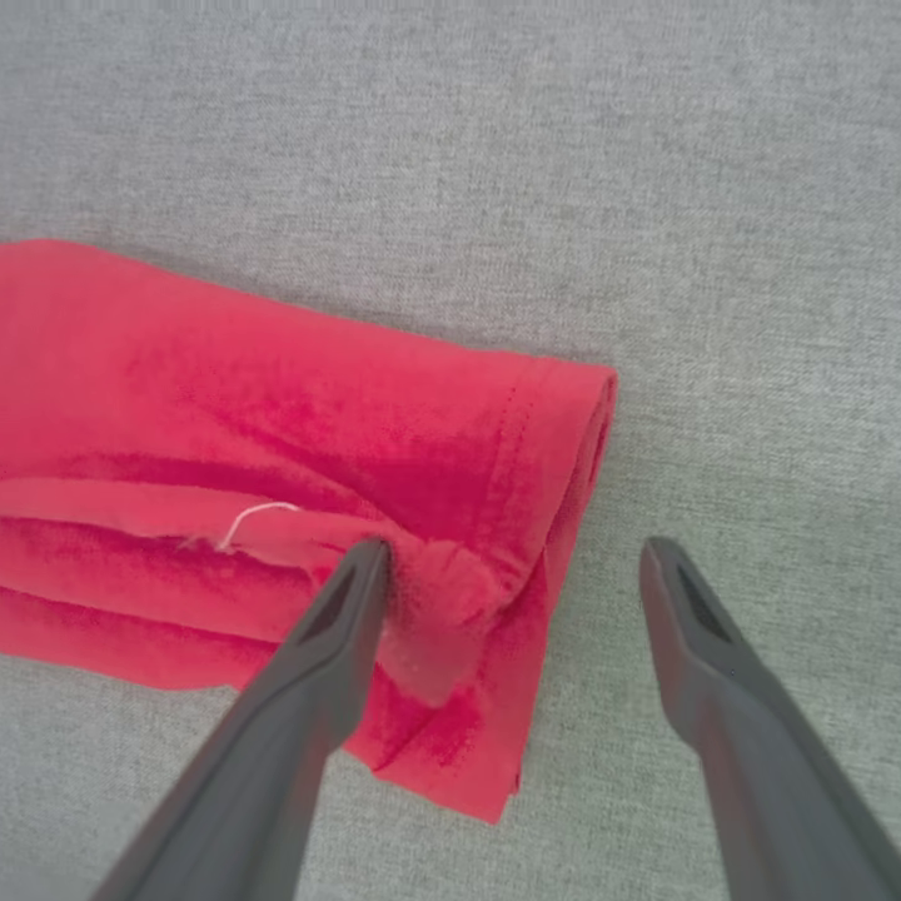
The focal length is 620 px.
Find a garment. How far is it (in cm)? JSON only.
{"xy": [138, 401], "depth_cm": 14.7}
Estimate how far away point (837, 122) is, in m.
0.15
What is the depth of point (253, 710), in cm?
7.1
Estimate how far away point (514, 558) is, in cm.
12.7
